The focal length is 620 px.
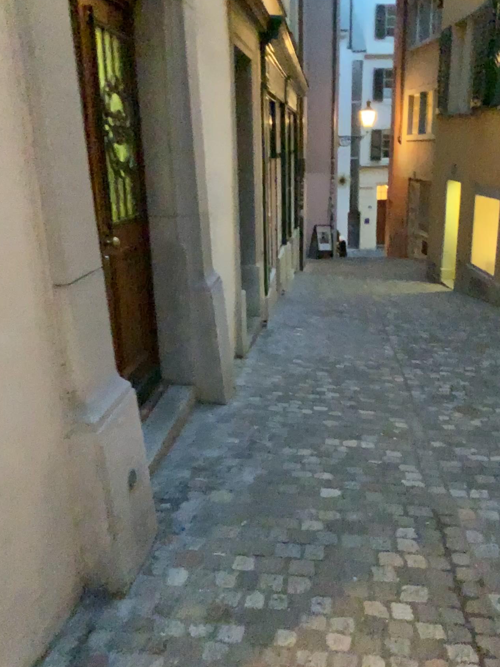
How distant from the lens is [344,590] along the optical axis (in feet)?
7.24

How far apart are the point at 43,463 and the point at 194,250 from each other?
87.0 inches

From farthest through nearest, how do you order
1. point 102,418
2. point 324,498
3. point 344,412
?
point 344,412 > point 324,498 > point 102,418

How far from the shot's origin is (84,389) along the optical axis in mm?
2104

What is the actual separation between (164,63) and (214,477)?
231cm

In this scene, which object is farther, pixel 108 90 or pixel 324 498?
pixel 108 90

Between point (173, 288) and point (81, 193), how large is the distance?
185 centimetres

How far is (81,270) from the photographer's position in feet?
6.81

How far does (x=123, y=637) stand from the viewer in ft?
6.43

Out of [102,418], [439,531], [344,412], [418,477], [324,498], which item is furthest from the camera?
[344,412]

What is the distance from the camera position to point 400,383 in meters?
4.77

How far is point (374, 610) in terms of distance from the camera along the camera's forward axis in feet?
6.88

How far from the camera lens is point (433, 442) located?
3.61m

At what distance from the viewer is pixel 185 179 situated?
148 inches

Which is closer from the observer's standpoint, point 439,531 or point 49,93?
point 49,93

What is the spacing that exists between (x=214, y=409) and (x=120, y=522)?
6.01ft

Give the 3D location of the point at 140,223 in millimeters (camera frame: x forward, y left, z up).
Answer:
(3752, 657, 662)

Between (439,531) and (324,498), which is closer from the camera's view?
(439,531)

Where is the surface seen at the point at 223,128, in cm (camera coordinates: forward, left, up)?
(457, 19, 150)

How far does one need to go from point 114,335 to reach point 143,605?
182 centimetres

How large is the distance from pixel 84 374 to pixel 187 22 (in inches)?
96.5

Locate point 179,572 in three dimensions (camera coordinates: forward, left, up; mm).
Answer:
(2302, 261, -883)

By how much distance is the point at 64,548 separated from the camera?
2.02 metres
